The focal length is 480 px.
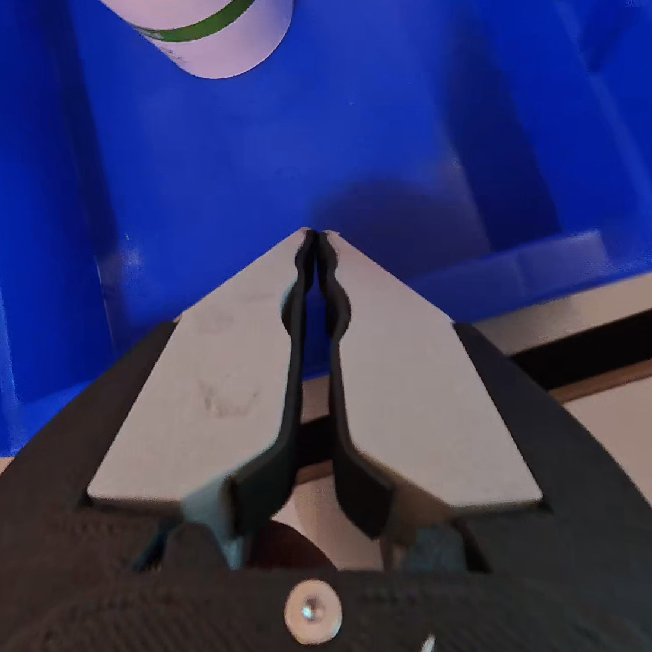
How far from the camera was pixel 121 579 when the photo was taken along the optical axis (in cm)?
5.6

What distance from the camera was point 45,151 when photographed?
19.4 cm

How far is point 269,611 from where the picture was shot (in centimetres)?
5.3

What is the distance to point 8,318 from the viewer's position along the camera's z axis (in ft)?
0.522

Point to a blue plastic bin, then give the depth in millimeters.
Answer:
(550,18), 130 millimeters

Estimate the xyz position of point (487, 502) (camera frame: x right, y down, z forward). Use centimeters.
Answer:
(2.2, 2.3, 6.7)

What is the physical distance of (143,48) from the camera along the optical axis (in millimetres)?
205

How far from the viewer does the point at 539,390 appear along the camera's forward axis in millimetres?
83

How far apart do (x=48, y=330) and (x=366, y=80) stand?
0.510 feet

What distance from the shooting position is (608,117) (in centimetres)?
12.2

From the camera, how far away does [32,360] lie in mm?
165

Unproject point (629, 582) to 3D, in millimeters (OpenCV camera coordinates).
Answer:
(35, 29, 60)
